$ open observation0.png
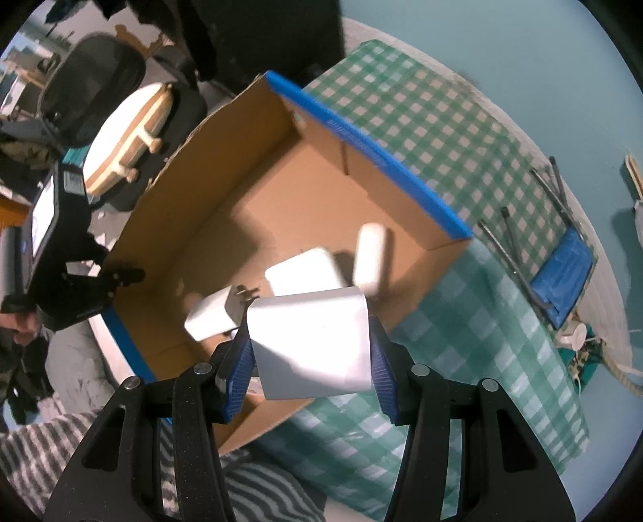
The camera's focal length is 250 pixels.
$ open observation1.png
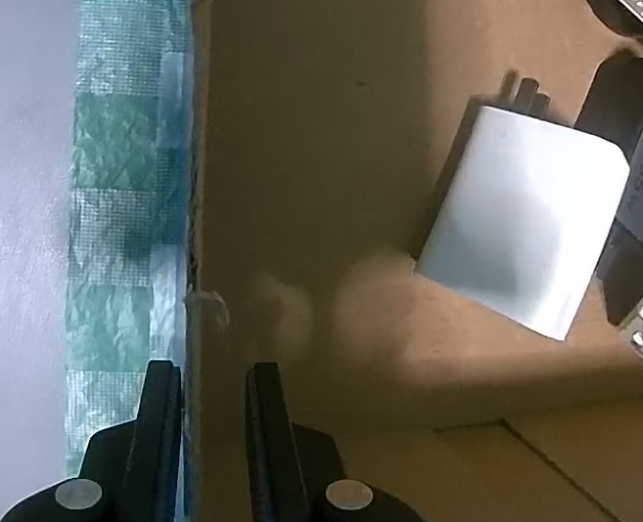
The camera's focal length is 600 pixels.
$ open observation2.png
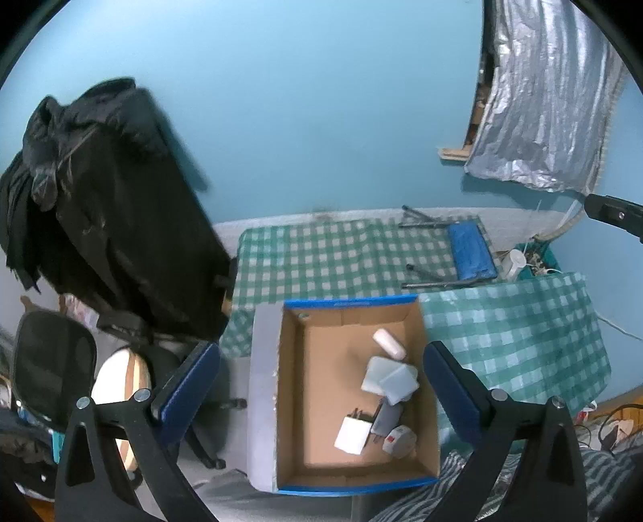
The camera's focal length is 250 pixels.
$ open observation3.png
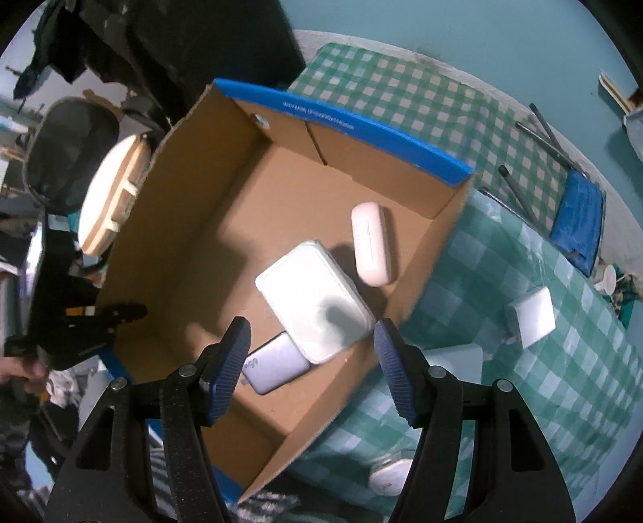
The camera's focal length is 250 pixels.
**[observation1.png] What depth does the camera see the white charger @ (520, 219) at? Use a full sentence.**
The range from the camera to the white charger @ (520, 219) is 17 centimeters.

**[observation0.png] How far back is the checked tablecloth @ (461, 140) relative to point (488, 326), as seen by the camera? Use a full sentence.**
The difference in camera distance, the checked tablecloth @ (461, 140) minus point (488, 326), is 33 centimeters.

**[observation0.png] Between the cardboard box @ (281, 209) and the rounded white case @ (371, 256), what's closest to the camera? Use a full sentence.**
The cardboard box @ (281, 209) and the rounded white case @ (371, 256) differ in depth, and the closer of them is the rounded white case.

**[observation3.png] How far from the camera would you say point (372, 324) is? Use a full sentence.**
The depth of point (372, 324) is 17 centimeters.

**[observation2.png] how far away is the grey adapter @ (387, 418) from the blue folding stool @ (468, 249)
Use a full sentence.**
The 3D distance between the blue folding stool @ (468, 249) and the grey adapter @ (387, 418) comes to 77 centimeters.

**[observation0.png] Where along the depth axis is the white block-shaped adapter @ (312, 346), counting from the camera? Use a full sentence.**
As far as I can tell, the white block-shaped adapter @ (312, 346) is 10 centimeters from the camera.

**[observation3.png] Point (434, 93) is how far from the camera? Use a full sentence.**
The depth at point (434, 93) is 56 centimeters.

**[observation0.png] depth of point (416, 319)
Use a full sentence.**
Seen from the camera, point (416, 319) lies at a depth of 25 centimeters.

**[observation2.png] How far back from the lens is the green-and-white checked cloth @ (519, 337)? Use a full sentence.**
The green-and-white checked cloth @ (519, 337) appears at a camera distance of 41 centimeters.

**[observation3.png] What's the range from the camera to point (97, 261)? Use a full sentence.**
The camera is separated from point (97, 261) by 63 centimeters.

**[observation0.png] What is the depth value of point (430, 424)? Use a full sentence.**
As far as I can tell, point (430, 424) is 5 centimeters from the camera.

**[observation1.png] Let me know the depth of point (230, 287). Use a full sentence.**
Point (230, 287) has a depth from the camera of 19 centimeters.

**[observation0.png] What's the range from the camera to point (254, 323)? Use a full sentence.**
Along the camera's viewing axis, point (254, 323) is 10 centimeters out.

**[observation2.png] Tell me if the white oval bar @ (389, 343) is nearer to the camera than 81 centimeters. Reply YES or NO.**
YES

